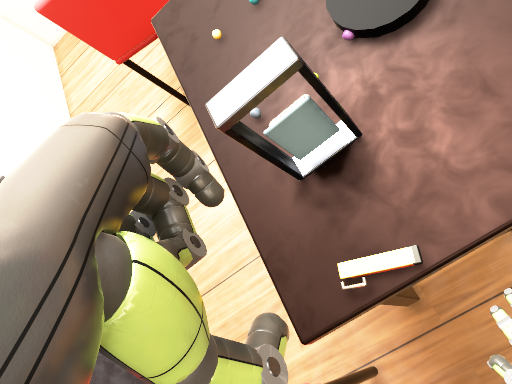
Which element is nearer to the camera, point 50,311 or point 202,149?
point 50,311

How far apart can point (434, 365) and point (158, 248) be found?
133.0 cm

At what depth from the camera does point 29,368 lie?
0.219ft

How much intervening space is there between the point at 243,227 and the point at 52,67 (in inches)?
80.16

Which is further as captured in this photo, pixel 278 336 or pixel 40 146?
pixel 278 336

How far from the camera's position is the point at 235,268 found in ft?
5.440

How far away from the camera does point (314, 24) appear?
82.2 centimetres

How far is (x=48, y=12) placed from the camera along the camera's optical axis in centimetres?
136.1

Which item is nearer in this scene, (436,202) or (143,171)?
(143,171)

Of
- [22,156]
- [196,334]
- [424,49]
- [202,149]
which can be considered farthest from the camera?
[22,156]

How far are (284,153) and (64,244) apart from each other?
657 mm

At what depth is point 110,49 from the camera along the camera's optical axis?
61.23 inches

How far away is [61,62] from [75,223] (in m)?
3.208

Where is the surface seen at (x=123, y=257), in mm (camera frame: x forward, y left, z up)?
(96, 32, -16)

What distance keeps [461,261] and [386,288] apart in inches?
29.56

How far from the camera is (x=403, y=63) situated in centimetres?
69.9

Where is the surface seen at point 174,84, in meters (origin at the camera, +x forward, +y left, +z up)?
(2.151, 0.434, 0.573)

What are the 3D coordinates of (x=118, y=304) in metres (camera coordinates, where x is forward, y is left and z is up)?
(0.094, 0.032, -0.026)

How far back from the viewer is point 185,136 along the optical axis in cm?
200.7

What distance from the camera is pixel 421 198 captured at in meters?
0.627

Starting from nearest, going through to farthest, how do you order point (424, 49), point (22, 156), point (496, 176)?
point (496, 176)
point (424, 49)
point (22, 156)

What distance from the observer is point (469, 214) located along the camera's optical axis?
1.924ft

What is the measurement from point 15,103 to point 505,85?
7.956 ft
